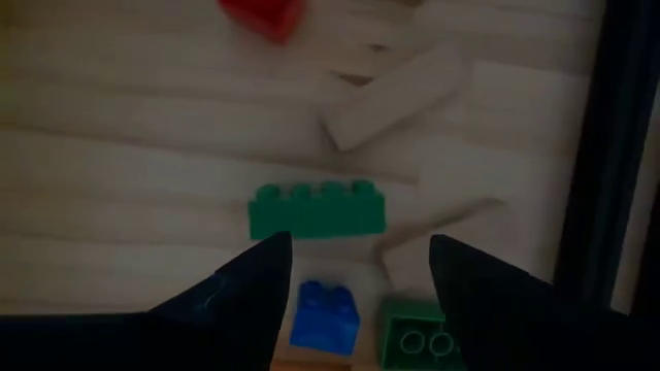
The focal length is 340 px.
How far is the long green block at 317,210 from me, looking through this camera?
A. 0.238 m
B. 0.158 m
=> B
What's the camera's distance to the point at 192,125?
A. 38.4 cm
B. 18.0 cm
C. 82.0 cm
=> B
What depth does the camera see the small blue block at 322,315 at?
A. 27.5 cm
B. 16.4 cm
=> B
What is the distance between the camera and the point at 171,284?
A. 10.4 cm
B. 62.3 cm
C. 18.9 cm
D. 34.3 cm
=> C
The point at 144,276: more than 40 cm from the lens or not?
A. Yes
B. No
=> B
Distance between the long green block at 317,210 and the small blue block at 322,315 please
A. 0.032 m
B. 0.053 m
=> B
